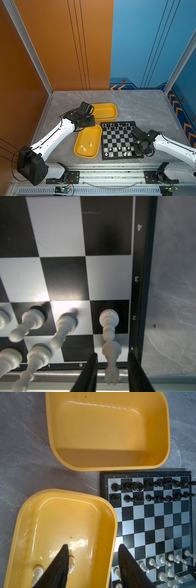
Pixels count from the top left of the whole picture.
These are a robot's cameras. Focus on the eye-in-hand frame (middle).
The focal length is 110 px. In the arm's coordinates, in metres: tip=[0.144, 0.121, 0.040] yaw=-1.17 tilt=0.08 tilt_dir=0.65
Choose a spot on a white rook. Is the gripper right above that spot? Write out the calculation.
White rook: at (111, 369)
Where the gripper would land: (111, 358)
Offset right in the image ≈ 0.001 m
Offset up in the image ≈ 0.002 m
Image right, in the arm's axes = (cos(yaw), sin(yaw)) = (cos(-1.17), sin(-1.17)) = (0.390, -0.921)
Image up, in the arm's axes = (-sin(yaw), cos(yaw)) = (0.921, 0.390)
Move = offset right × image right + offset up × image up = 0.001 × (0.390, -0.921) + 0.002 × (0.921, 0.390) = (0.002, 0.000) m
Target = tip + move = (0.144, 0.121) + (0.002, 0.000) = (0.146, 0.121) m
Distance to move = √(0.002² + 0.000²) = 0.002 m
Lined up (within 0.02 m)? 0.002 < 0.02, so yes
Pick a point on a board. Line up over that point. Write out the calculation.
Board: at (142, 283)
Where the gripper would land: (111, 358)
Offset right in the image ≈ 0.024 m
Offset up in the image ≈ 0.056 m
Image right, in the arm's axes = (cos(yaw), sin(yaw)) = (cos(-1.17), sin(-1.17)) = (0.390, -0.921)
Image up, in the arm's axes = (-sin(yaw), cos(yaw)) = (0.921, 0.390)
Move = offset right × image right + offset up × image up = 0.024 × (0.390, -0.921) + 0.056 × (0.921, 0.390) = (0.061, 0.000) m
Target = tip + move = (0.144, 0.121) + (0.061, 0.000) = (0.205, 0.121) m
Distance to move = √(0.061² + 0.000²) = 0.061 m
Already lined up (within 0.02 m)? 0.061 ≥ 0.02, so no
